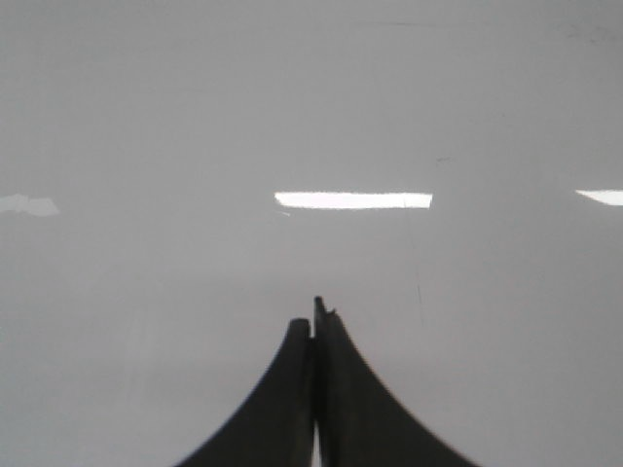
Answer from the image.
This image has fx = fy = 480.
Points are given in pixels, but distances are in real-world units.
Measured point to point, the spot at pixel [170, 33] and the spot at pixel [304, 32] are 98 mm apart.
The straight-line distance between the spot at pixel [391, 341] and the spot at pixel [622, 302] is 168 mm.
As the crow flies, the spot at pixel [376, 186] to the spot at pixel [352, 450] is 294 mm.
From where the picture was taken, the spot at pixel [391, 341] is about 350 mm away.
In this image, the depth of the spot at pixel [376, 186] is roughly 350 mm.
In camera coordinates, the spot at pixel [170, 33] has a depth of 355 mm.
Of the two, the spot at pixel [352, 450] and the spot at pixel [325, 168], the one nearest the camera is the spot at pixel [352, 450].
